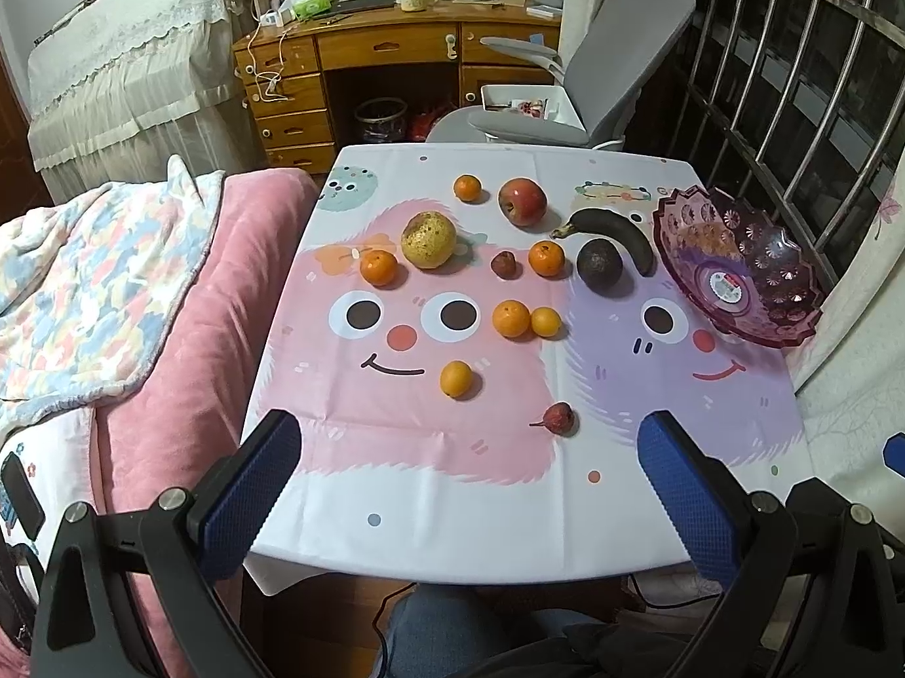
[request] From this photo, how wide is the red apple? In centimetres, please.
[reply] 5.9 cm
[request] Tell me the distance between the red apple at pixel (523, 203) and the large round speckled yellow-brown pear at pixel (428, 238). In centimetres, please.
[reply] 13.6 cm
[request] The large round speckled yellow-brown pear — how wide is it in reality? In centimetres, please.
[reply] 6.5 cm
